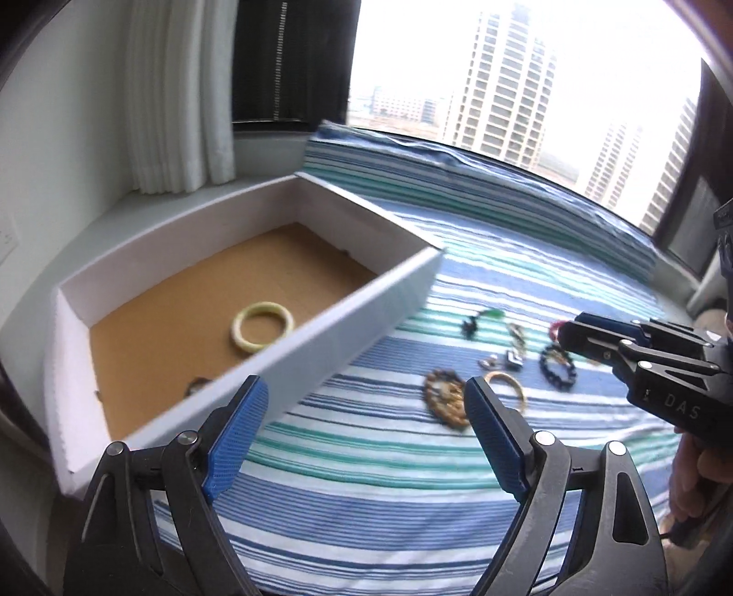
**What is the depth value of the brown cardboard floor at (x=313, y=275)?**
16.8 in.

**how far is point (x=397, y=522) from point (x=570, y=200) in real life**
33.4 in.

